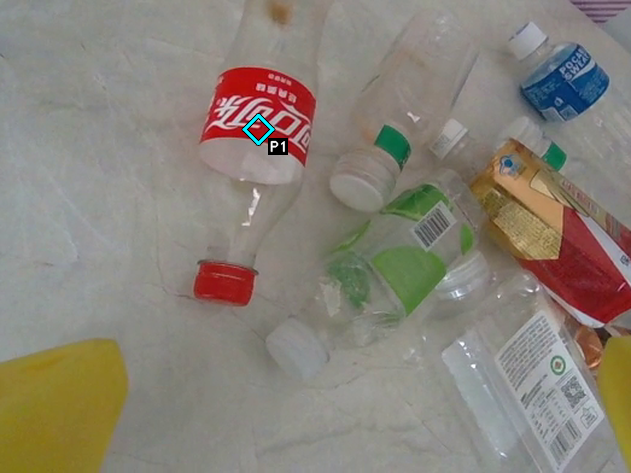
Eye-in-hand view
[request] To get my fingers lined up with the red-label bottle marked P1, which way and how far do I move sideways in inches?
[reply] left 2.1 in
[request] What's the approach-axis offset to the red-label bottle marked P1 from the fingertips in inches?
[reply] approximately 6.7 in
